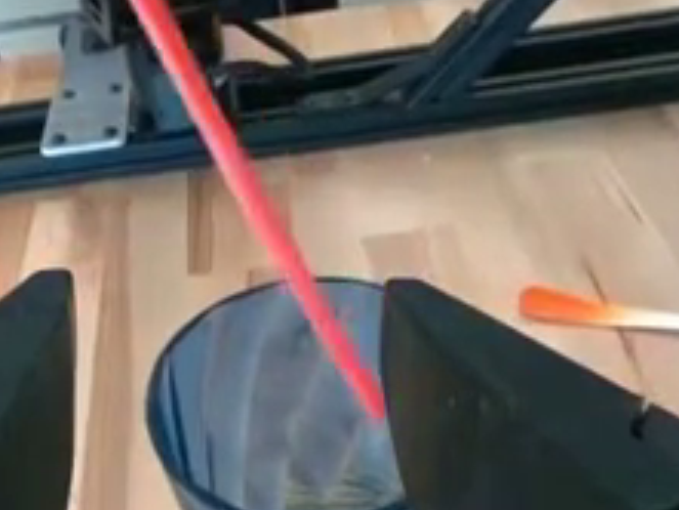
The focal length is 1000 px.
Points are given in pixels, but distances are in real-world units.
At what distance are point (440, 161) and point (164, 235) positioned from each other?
0.155 m

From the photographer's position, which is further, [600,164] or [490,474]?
[600,164]

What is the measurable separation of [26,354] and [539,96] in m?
0.517

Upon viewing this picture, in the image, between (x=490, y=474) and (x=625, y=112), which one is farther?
(x=625, y=112)

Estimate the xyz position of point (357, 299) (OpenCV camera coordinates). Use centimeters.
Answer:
(0.4, 1.2, 30.1)

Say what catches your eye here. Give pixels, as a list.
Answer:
- cup [299, 480]

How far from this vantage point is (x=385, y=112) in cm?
56.6

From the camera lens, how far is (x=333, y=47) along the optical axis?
0.654m

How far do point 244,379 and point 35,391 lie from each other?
0.739 ft

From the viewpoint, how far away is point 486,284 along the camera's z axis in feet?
1.561

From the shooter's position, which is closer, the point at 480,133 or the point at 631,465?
the point at 631,465

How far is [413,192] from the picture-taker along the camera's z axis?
0.535 metres

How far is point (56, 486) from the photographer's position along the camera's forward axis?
0.296 feet

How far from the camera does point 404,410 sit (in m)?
0.102

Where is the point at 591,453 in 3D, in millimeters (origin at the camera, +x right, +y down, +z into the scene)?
(16, 13, 74)

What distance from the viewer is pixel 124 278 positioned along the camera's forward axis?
493mm

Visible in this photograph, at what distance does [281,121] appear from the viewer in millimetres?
563

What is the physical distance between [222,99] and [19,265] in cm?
15.3
